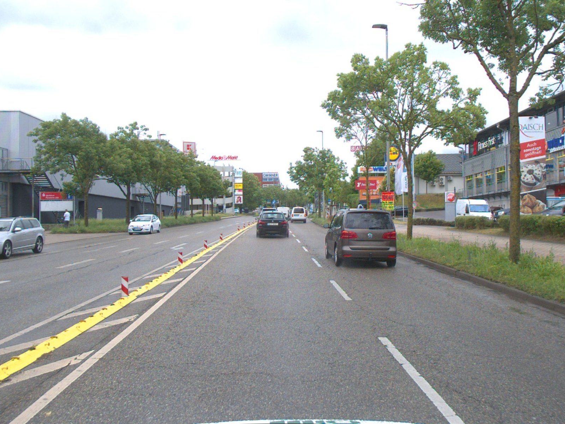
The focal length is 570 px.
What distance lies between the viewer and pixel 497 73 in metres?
13.6

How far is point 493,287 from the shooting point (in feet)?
39.4

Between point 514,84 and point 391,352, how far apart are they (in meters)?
9.21

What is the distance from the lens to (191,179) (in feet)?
235

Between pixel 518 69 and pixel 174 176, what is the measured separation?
5091cm

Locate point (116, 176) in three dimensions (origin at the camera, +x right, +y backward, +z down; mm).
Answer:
(-14688, -50604, -2960)

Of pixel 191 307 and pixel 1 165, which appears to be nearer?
pixel 191 307

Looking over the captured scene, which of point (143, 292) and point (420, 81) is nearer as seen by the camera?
point (143, 292)

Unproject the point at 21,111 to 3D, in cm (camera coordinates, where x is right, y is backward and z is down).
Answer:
(-2659, -5819, -971)

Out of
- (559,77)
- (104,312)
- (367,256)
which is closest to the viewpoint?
(104,312)

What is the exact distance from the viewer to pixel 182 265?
15.8 meters

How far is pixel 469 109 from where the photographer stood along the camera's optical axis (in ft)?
74.0

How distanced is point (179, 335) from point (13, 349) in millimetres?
1926

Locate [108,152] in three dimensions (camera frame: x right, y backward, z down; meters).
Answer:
(-13.62, -44.66, -4.45)

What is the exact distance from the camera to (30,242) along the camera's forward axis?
2340 cm

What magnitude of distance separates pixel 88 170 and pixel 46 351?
47.6m

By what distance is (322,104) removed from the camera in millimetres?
23909

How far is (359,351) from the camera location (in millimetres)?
6518

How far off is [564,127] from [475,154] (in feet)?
87.7

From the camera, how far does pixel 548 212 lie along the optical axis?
26814 millimetres

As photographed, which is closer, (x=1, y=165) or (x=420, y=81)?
(x=420, y=81)

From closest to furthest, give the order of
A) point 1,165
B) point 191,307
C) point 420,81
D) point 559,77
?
1. point 191,307
2. point 559,77
3. point 420,81
4. point 1,165

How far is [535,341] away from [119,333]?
522cm
